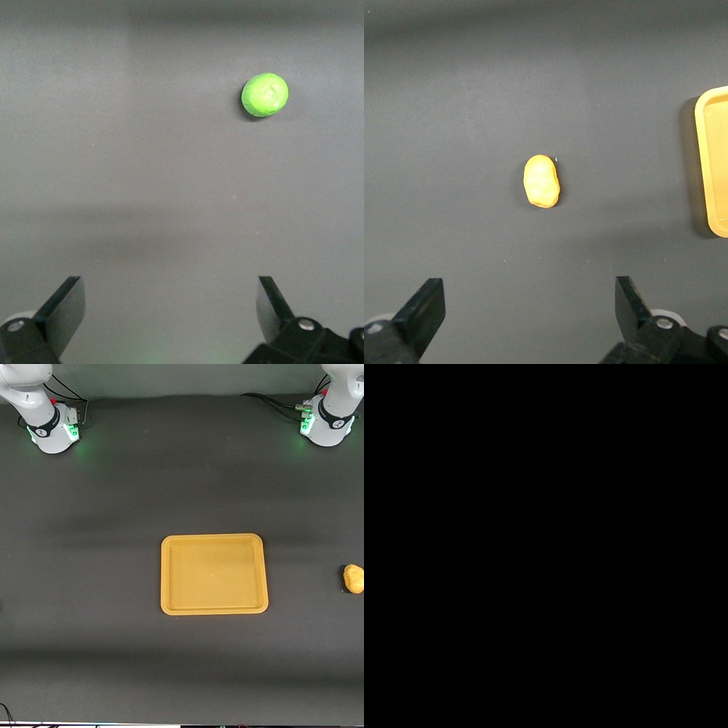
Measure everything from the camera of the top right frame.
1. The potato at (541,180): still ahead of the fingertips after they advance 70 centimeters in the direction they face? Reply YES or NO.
NO
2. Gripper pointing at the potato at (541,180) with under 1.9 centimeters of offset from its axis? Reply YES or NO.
NO
